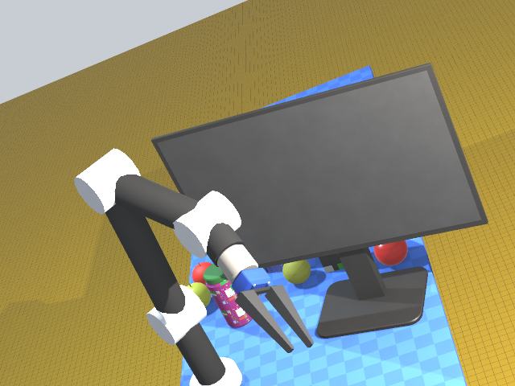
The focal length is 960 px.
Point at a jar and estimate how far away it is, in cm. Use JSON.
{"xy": [224, 297], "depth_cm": 200.6}
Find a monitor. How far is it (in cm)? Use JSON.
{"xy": [339, 186], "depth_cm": 178.0}
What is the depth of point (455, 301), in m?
3.052
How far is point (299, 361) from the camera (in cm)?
187.7
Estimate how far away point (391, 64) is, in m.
4.712
